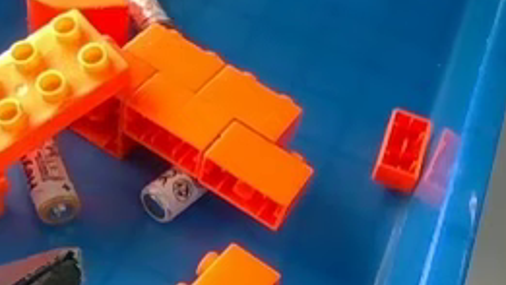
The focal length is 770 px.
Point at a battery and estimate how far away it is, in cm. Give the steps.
Position in the image: (169, 194)
Edges: (151, 214), (189, 175)
Span in pixels = √((189 - 151)² + (214 - 175)²) = 54 px
Actual span ≈ 1.7 cm
Depth = focal length · actual span / span in pixels = 770 · 1.7 / 54 = 24.2 cm
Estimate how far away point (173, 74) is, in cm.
24.2
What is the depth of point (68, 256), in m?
0.100
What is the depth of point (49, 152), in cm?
23.6
